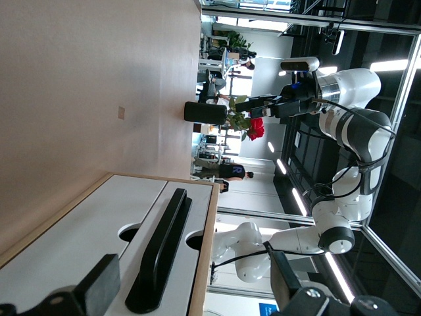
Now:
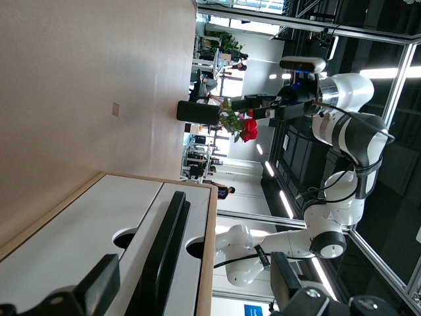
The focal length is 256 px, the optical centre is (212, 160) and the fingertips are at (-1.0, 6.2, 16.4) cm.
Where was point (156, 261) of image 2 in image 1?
[155, 251]
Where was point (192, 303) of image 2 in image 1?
[188, 289]
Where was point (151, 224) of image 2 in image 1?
[154, 220]
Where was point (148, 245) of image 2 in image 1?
[149, 238]
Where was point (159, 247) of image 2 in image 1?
[158, 239]
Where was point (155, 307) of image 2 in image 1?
[154, 291]
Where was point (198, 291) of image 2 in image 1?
[194, 279]
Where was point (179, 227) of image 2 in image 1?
[179, 222]
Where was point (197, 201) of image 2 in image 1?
[198, 198]
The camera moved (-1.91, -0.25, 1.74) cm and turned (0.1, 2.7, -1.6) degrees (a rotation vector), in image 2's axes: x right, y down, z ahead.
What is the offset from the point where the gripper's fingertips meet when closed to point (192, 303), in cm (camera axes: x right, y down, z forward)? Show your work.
Match in image 1: (188, 289)
Lens distortion: small
With the camera's turn undone = (188, 289) rotated by (-0.1, -2.7, 1.6) degrees = (172, 289)
Disparity in x = 172 - 192 = -20 px
Pixels from centre = 172 - 212 = -40 px
Depth = (focal length * move right - pixels from centre * move ahead) / disparity = (256 * (-1.91) - (-40) * 1.74) / (-20) = (-488.96 - (-69.6)) / (-20) = -419.36 / (-20) = 21.0 cm
Right of the camera = (x - centre x) * depth / focal length = (192 - 212) * 21.0 / 256 = -1.6 cm
Down from the camera = (y - centre y) * depth / focal length = (303 - 160) * 21.0 / 256 = 11.7 cm
Offset = (right, down, depth) - fingertips = (-1.6, 11.7, 21.0) - (-1.0, 6.2, 16.4) = (-0.6, 5.5, 4.6) cm
Between the fingers? no
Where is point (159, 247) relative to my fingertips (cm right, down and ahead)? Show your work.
Match in image 1: (158, 239)
Lens distortion: small
With the camera's turn undone = (158, 239) rotated by (-0.1, -2.7, 1.6) degrees = (143, 239)
Disparity in x = 143 - 159 = -16 px
Pixels from centre = 143 - 212 = -69 px
Depth = (focal length * move right - pixels from centre * move ahead) / disparity = (256 * (-1.91) - (-69) * 1.74) / (-16) = (-488.96 - (-120.06)) / (-16) = -368.9 / (-16) = 23.1 cm
Right of the camera = (x - centre x) * depth / focal length = (159 - 212) * 23.1 / 256 = -4.8 cm
Down from the camera = (y - centre y) * depth / focal length = (247 - 160) * 23.1 / 256 = 7.9 cm
Offset = (right, down, depth) - fingertips = (-4.8, 7.9, 23.1) - (-1.0, 6.2, 16.4) = (-3.8, 1.7, 6.7) cm
Between the fingers? no
